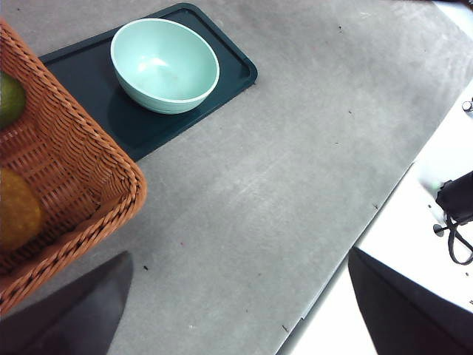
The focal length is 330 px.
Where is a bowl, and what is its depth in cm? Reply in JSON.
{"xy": [166, 66], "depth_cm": 44.1}
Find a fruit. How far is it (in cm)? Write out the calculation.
Position in the image: (22, 214)
Edge pixels: (22, 178), (22, 245)
Apparent size = 245 − 178 = 67 px
Real size ≈ 5.7 cm
Distance = focal length × real size / apparent size = 330 × 5.7 / 67 = 28.1 cm
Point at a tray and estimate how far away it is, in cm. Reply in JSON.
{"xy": [83, 66], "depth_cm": 40.6}
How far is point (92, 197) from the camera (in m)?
0.34
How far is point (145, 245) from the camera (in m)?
0.34
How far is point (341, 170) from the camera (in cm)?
48.3
